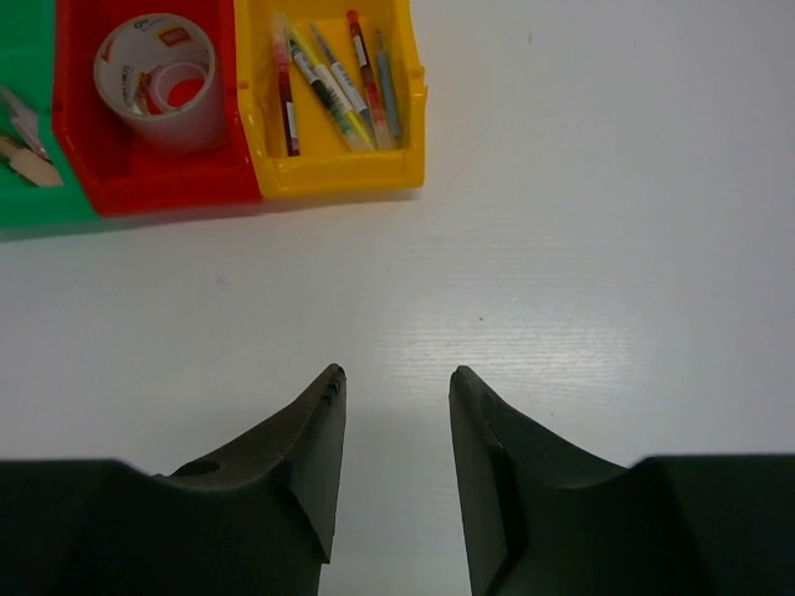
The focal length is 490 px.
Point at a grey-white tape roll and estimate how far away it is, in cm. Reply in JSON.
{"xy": [124, 56], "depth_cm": 34.5}
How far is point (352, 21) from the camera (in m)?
0.403
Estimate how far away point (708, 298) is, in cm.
36.9
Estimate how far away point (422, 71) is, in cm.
31.8
